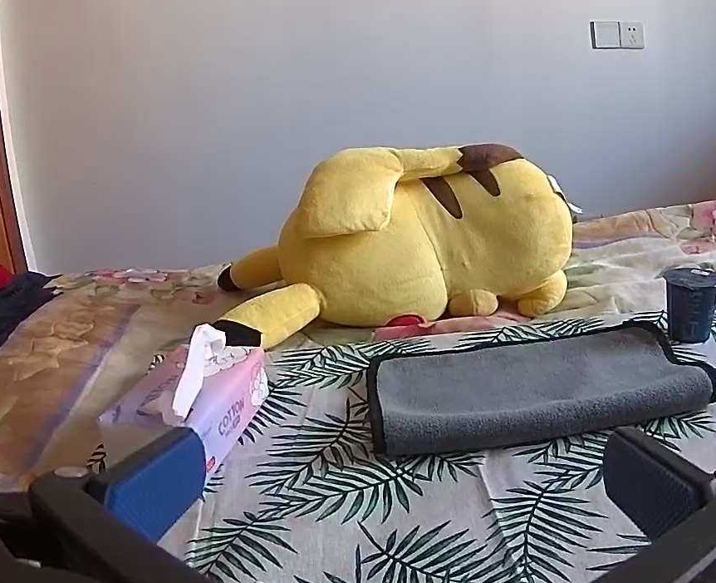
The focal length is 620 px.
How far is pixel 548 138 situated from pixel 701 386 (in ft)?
4.392

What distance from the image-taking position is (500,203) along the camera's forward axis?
72.2 centimetres

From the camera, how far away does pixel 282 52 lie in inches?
62.10

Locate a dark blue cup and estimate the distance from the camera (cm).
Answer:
(692,303), 53.9 cm

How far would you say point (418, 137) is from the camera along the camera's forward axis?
164.4 centimetres

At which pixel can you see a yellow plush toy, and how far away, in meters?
[429, 247], 0.725 meters

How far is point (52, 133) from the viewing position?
5.404 ft

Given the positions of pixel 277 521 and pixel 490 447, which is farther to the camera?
pixel 490 447

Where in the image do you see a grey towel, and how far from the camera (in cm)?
(532, 388), 49.3 cm

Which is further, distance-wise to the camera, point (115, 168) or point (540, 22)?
point (115, 168)

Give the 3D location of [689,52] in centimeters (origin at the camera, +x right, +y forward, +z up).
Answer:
(96.3, 153.0, 70.8)

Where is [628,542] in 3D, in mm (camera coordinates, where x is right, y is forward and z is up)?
(154, 313, -147)

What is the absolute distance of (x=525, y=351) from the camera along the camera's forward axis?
56.5cm

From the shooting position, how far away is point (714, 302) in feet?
1.767

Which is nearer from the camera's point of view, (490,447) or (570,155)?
(490,447)

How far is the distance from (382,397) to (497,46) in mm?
1341

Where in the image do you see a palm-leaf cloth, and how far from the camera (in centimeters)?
[404, 513], 37.4 centimeters

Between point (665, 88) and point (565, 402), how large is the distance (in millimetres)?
1503

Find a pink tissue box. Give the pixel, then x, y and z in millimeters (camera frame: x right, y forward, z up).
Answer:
(204,397), at (-114, 445, -78)

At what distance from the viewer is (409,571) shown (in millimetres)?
321

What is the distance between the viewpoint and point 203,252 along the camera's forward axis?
1.756 m

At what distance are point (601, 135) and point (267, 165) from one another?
947mm
